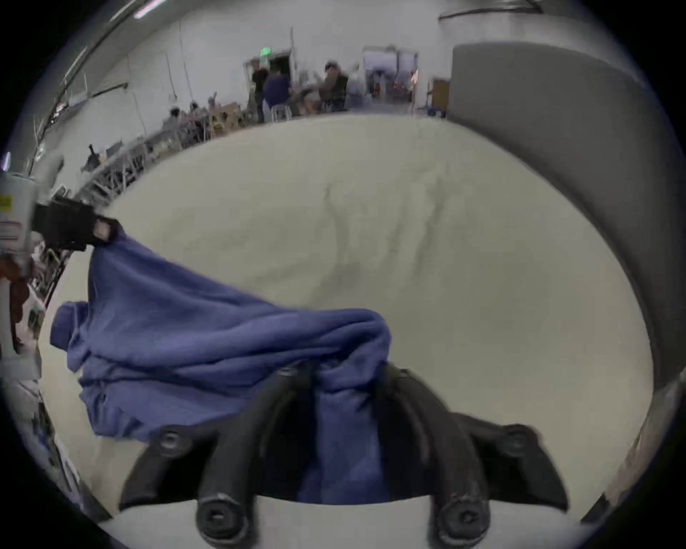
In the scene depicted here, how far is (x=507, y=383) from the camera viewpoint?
0.108 m

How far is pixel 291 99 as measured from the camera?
2.588 metres

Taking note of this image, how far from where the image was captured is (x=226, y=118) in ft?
9.881

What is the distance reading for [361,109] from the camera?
3.163 meters

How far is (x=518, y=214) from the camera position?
0.747ft

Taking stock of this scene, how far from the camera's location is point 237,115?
332.5cm

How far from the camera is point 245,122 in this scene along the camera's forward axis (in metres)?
3.404

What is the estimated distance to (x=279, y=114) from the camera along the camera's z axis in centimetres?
285.8

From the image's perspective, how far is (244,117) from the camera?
11.871 ft
